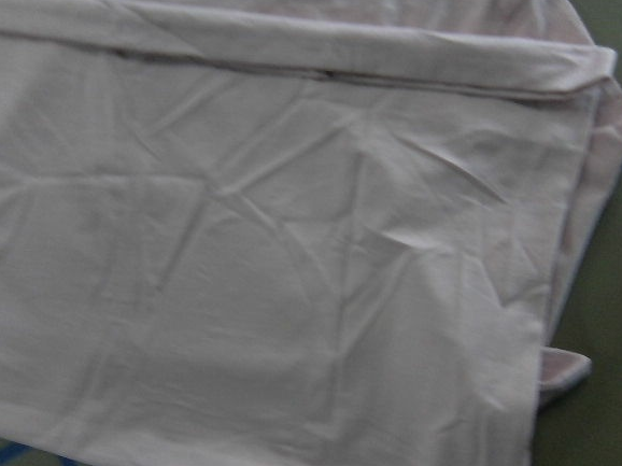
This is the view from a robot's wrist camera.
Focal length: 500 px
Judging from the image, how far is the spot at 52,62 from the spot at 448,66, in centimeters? ~23.7 centimeters
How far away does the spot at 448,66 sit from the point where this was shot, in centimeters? ~26.8 centimeters
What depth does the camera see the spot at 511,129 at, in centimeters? ~26.3 centimeters
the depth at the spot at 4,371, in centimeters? ~33.0 centimeters
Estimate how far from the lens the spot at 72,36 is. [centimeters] ~30.3 centimeters
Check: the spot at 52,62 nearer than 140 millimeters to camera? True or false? false
